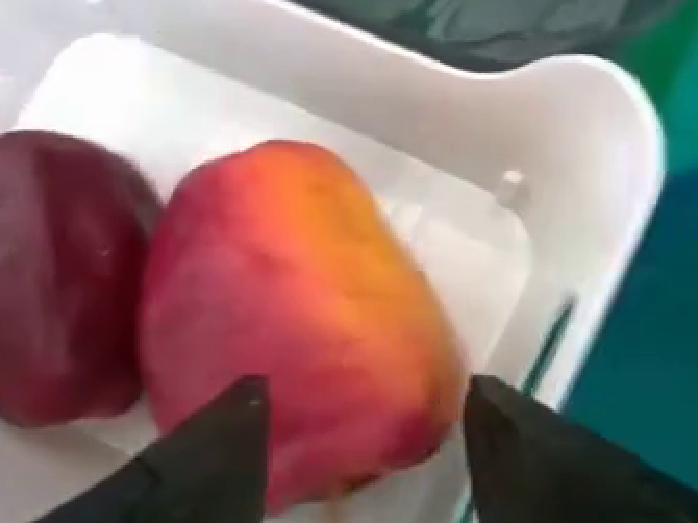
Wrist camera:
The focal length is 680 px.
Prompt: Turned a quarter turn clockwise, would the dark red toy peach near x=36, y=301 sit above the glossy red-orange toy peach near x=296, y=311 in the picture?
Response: Yes

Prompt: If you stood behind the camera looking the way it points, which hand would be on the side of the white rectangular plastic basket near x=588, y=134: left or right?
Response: Right

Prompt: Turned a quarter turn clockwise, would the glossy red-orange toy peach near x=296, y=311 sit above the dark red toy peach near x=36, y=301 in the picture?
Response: No

